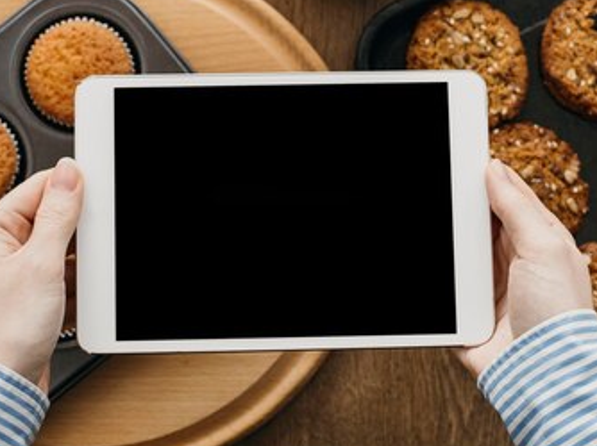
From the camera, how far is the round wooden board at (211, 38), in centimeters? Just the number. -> 92
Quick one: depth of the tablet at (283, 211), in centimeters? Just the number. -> 81
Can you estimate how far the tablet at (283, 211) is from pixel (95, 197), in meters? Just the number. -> 0.10
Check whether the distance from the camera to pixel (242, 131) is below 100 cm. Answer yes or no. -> Yes.
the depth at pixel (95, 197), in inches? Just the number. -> 31
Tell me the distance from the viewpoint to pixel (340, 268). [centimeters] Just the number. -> 80
